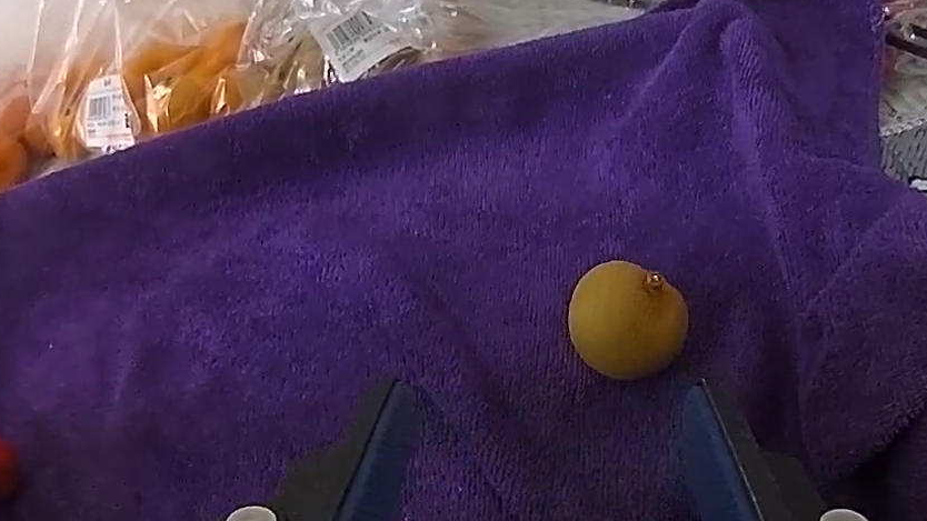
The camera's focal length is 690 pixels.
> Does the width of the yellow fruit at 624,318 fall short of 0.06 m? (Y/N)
Y
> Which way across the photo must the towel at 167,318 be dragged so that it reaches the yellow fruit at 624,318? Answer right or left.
Right
